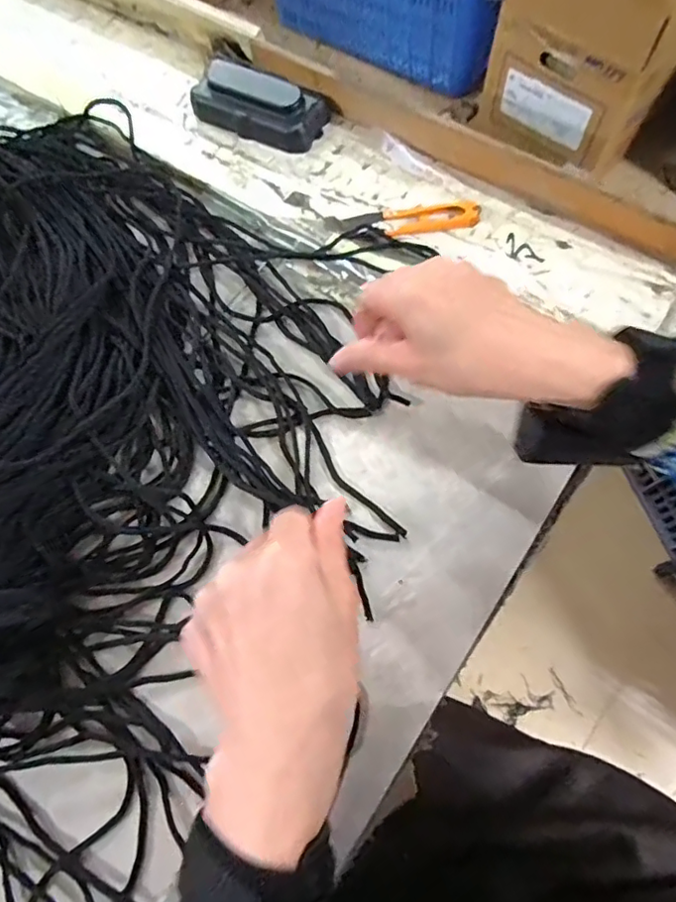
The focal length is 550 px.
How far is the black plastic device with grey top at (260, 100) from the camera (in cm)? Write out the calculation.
Endpoints: (198, 83), (322, 133)
True span ≈ 10.6 cm
Span in pixels = sqrt((322 - 198)^2 + (133 - 83)^2) = 134 px
Depth = focal length * true span / span in pixels = 550 * 10.6 / 134 = 43.5 cm
